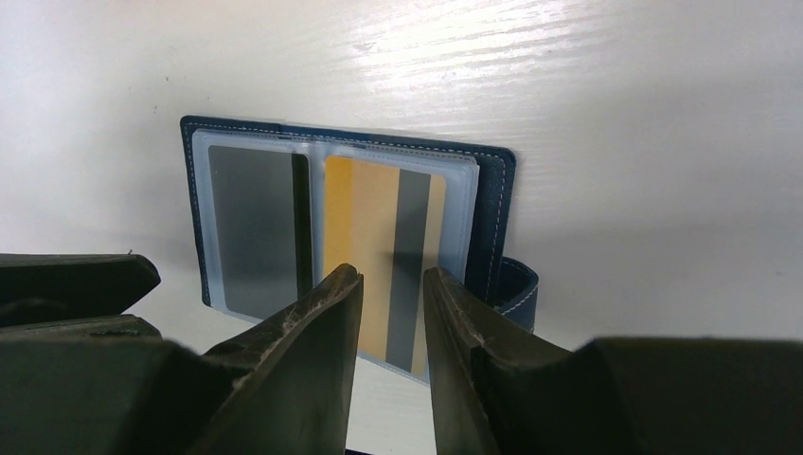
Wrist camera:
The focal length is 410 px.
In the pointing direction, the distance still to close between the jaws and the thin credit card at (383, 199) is 0.029 meters.
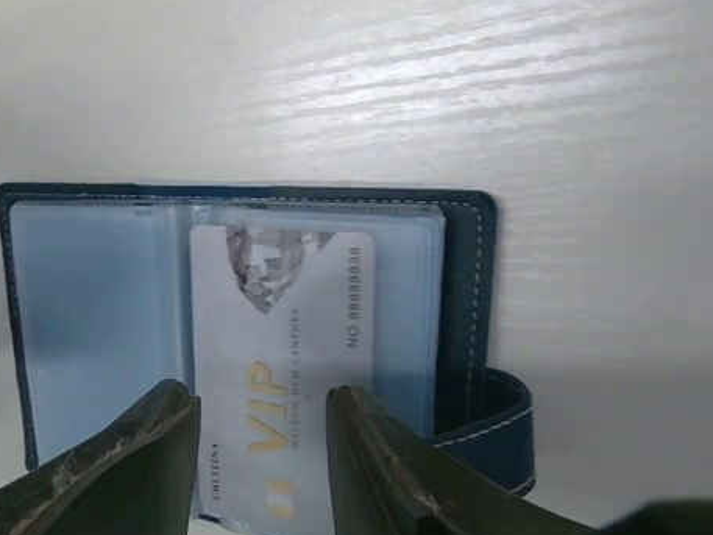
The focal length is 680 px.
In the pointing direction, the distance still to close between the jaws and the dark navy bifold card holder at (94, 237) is 0.069 meters.
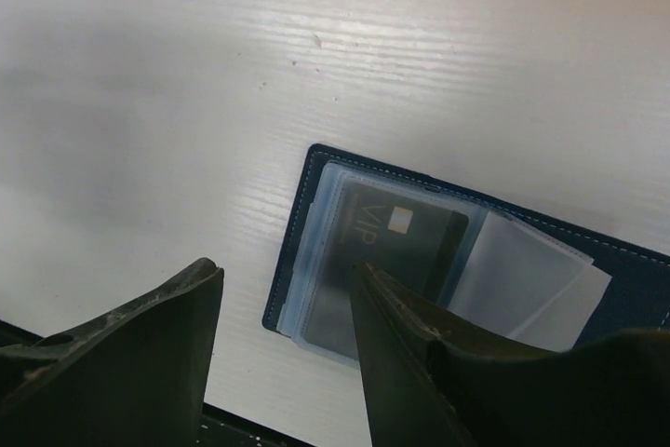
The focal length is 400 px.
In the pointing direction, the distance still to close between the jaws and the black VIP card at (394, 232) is 0.032 meters.
